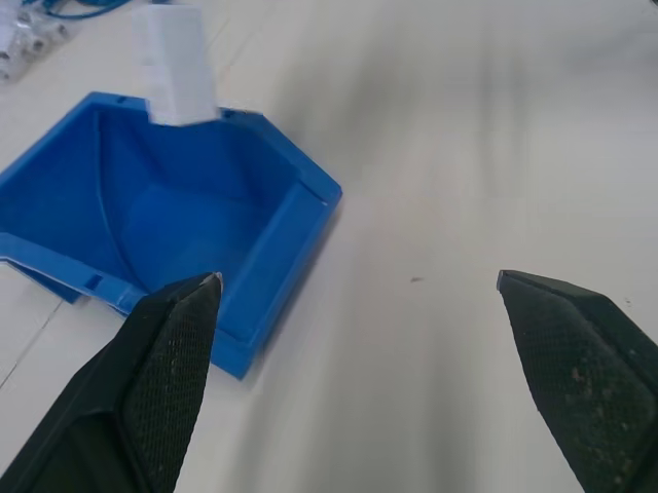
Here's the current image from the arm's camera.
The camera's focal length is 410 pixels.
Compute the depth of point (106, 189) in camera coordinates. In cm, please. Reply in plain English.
Relative to the camera, point (106, 189) sits at a depth of 27.5cm.

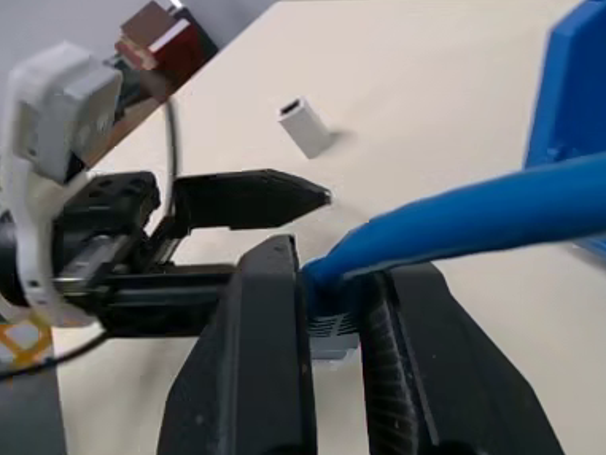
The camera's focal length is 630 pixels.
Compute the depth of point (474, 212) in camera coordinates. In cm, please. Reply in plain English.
Relative to the camera, point (474, 212) sits at a depth of 6.2cm.

